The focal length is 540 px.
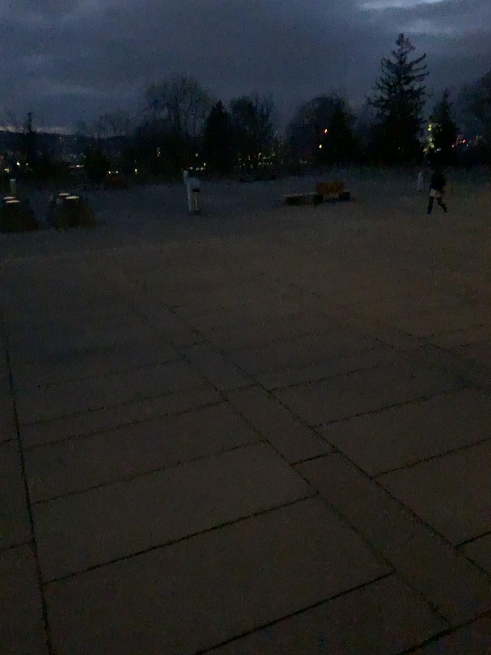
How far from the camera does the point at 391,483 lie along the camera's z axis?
350 centimetres

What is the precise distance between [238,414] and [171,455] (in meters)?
0.77

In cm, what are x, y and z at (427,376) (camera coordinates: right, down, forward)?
(165, 50, 493)

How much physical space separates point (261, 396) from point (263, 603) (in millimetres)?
2251

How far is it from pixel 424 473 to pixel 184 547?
165cm

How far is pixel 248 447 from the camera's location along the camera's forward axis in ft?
13.1

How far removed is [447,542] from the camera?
2975 mm

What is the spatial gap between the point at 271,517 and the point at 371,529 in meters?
0.58

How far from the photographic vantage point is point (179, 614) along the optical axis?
2598mm

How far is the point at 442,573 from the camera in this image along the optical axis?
277cm

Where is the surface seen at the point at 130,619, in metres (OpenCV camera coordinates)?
(-0.54, 1.41, 2.57)

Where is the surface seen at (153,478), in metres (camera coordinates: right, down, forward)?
(-0.61, 1.05, 3.63)

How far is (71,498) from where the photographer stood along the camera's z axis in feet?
11.2

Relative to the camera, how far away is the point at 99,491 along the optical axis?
3502mm

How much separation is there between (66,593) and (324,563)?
4.33 feet

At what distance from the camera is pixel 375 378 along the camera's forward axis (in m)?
4.94

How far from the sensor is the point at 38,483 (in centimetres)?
360
